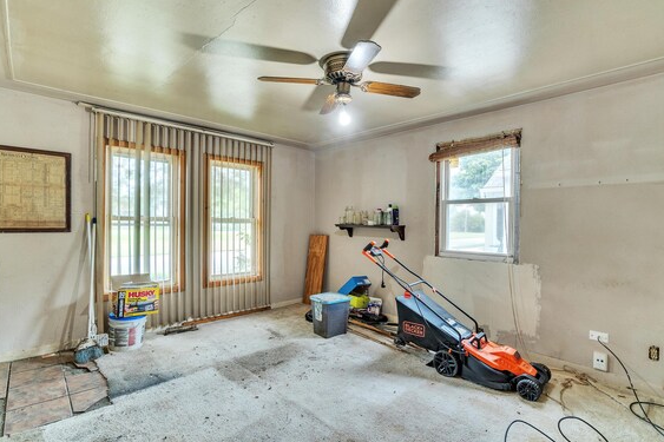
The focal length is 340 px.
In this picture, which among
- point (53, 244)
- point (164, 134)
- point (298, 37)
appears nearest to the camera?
point (298, 37)

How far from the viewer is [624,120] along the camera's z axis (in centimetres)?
285

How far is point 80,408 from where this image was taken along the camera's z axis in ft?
8.06

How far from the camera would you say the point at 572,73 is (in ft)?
8.94

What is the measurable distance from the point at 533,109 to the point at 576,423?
275cm

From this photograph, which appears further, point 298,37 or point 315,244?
point 315,244

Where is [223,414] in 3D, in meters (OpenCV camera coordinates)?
(-0.78, 1.38, 2.39)

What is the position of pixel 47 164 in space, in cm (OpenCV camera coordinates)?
(-288, -57, 342)

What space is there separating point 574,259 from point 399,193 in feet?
6.94

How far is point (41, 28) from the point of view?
2.19 metres

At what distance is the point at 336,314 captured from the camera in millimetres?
4035

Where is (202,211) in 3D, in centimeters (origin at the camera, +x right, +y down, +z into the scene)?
(-172, -12, 445)

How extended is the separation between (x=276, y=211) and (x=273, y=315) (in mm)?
1582

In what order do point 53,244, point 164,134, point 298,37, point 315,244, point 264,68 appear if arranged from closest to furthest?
point 298,37
point 264,68
point 53,244
point 164,134
point 315,244

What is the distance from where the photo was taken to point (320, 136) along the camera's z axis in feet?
16.1

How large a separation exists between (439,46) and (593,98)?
1743mm

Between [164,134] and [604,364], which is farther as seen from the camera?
[164,134]

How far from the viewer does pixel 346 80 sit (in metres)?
2.56

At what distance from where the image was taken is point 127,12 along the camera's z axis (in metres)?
1.99

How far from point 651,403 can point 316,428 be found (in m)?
2.59

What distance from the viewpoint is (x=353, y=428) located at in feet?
7.37

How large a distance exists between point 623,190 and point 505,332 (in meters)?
1.72

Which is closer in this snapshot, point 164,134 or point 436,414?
point 436,414
